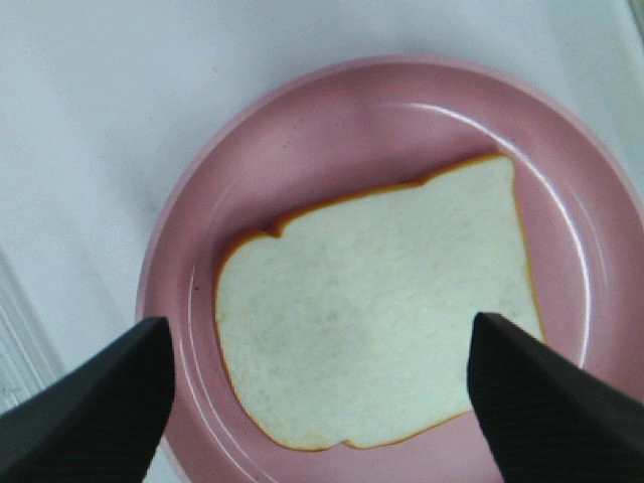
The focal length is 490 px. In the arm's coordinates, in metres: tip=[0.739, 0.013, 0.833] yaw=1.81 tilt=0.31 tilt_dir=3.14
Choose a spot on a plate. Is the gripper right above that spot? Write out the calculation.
Plate: at (365, 123)
Going straight down, the gripper lands at: (301, 286)
Error right in the image: about 0.027 m
Error up in the image: about 0.067 m
Image right, in the arm's axes = (cos(yaw), sin(yaw)) = (cos(1.81), sin(1.81)) = (-0.237, 0.972)
Image up, in the arm's axes = (-sin(yaw), cos(yaw)) = (-0.972, -0.237)
Move = error right * image right + error up * image up = 0.027 * (-0.237, 0.972) + 0.067 * (-0.972, -0.237) = (-0.072, 0.010) m
New position = tip + move = (0.739, 0.013) + (-0.072, 0.010) = (0.667, 0.023) m
Distance to move = sqrt((-0.072)^2 + 0.010^2) = 0.073 m
Lined up (within 0.02 m)? 0.073 >= 0.02, so no
